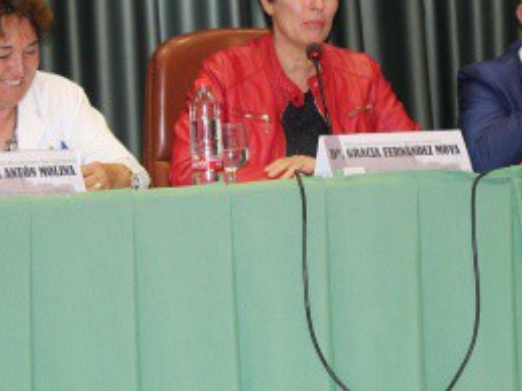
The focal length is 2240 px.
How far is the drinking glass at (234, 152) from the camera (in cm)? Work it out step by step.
Edge pixels: (234, 122), (234, 182)
Physical size parallel to the image plane: about 12.3 cm
Size in the image = 182 - 122 = 60 px
Depth = focal length * physical size / size in the image = 2240 * 12.3 / 60 = 459.2 cm
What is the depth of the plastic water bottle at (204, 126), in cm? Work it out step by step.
Edge pixels: (203, 81), (206, 184)
Physical size parallel to the image plane: about 21.4 cm
Size in the image = sqrt((206 - 203)^2 + (184 - 81)^2) = 103 px
Depth = focal length * physical size / size in the image = 2240 * 21.4 / 103 = 465.4 cm
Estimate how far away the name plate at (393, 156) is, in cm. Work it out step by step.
Edge pixels: (316, 156), (467, 149)
Physical size parallel to the image plane: about 28.0 cm
Size in the image = sqrt((467 - 316)^2 + (156 - 149)^2) = 151 px
Depth = focal length * physical size / size in the image = 2240 * 28.0 / 151 = 415.4 cm
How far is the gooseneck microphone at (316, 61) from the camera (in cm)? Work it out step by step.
Edge pixels: (319, 43), (329, 128)
Physical size parallel to the image plane: about 19.5 cm
Size in the image = sqrt((329 - 319)^2 + (128 - 43)^2) = 86 px
Depth = focal length * physical size / size in the image = 2240 * 19.5 / 86 = 507.9 cm
